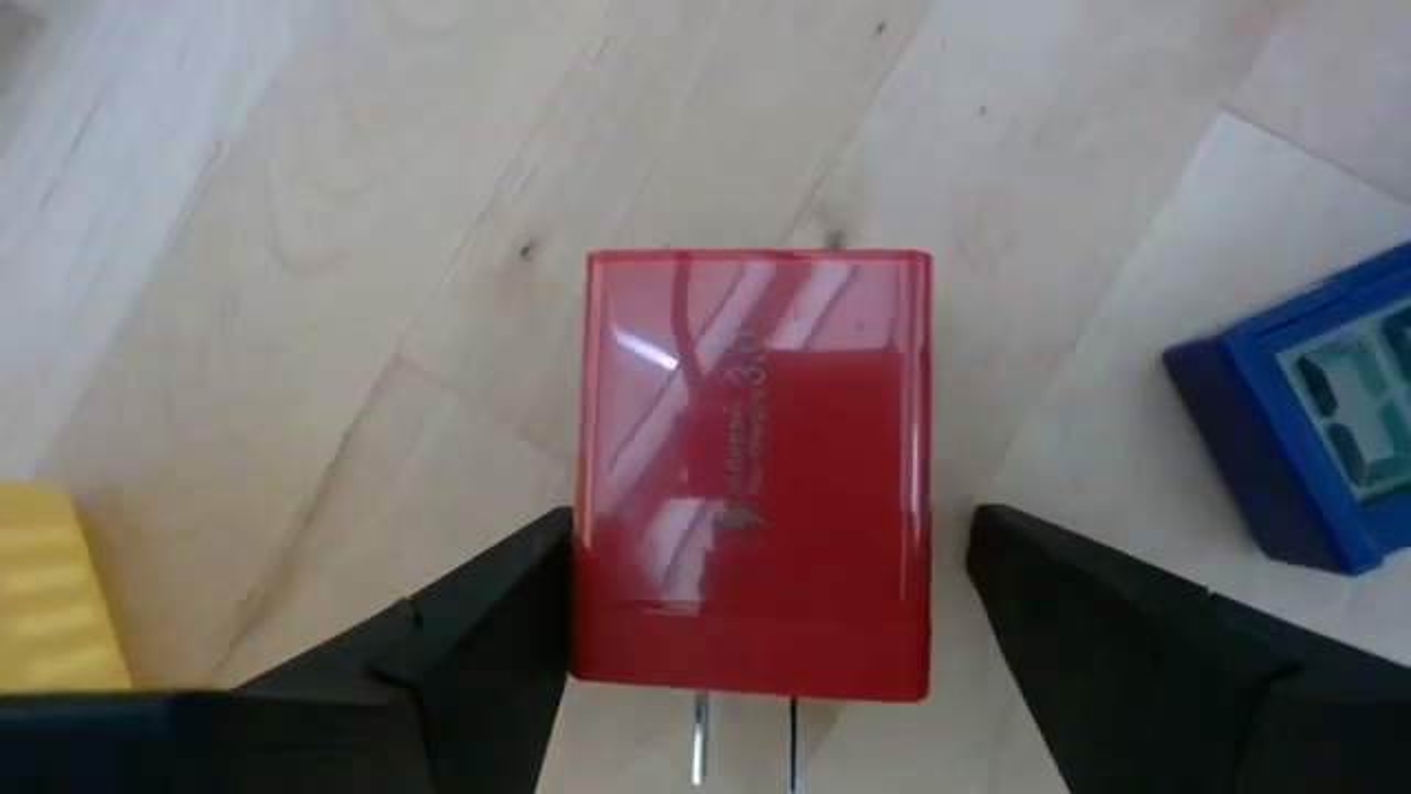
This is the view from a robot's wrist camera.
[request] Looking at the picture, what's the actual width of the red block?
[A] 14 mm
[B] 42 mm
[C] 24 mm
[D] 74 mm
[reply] B
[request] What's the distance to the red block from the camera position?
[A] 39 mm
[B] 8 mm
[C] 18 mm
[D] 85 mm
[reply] D
